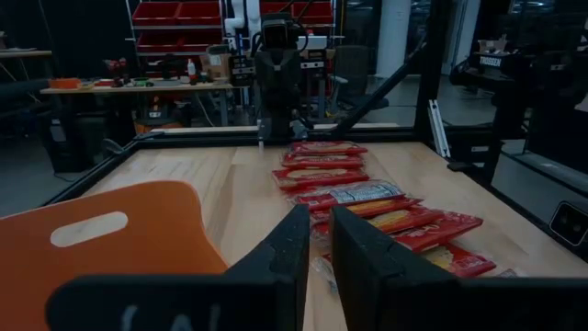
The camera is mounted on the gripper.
The straight-line distance between the gripper tips and the glossy red packet at (421, 238) is 284 millimeters.
